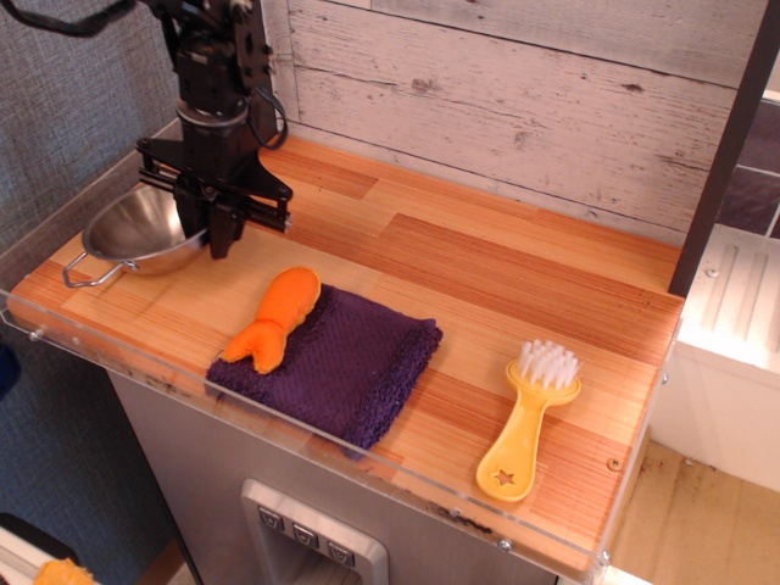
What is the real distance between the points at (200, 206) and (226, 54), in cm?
11.2
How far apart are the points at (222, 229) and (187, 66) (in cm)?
10.7
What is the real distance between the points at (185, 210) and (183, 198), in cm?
0.9
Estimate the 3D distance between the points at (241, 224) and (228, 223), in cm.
3.2
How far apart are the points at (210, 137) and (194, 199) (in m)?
0.053
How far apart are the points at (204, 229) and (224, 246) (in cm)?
2.7
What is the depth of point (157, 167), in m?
0.471
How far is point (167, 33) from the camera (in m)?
0.385
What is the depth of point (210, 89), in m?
0.399
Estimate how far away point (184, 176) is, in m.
0.459
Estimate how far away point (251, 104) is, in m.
0.438
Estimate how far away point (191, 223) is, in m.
0.470
